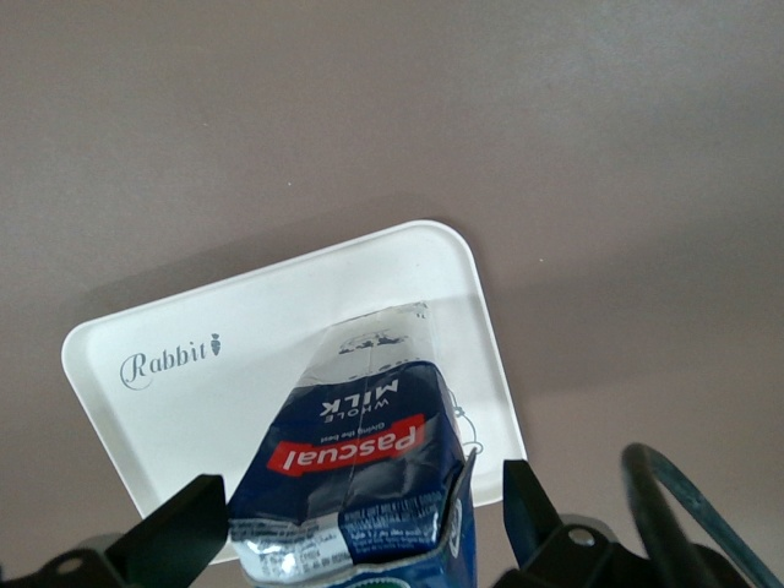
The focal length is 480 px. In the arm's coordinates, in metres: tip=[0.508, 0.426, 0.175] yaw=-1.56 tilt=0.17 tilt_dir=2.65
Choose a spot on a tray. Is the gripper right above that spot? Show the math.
Tray: pixel (180, 379)
Where the gripper would land: (363, 468)
Error right in the image ~ -0.158 m
Error up in the image ~ -0.046 m (as if seen from straight overhead; perspective puts the point's pixel above the landing spot)
Image right, in the arm's axes = (cos(yaw), sin(yaw)) = (cos(-1.56), sin(-1.56)) = (0.011, -1.000)
Image up, in the arm's axes = (-sin(yaw), cos(yaw)) = (1.000, 0.011)
Move = error right * image right + error up * image up = -0.158 * (0.011, -1.000) + (-0.046) * (1.000, 0.011) = (-0.048, 0.157) m
New position = tip + move = (0.508, 0.426) + (-0.048, 0.157) = (0.460, 0.583) m
Distance to move = sqrt((-0.048)**2 + 0.157**2) = 0.164 m
Lined up (within 0.02 m)? 0.164 >= 0.02, so no
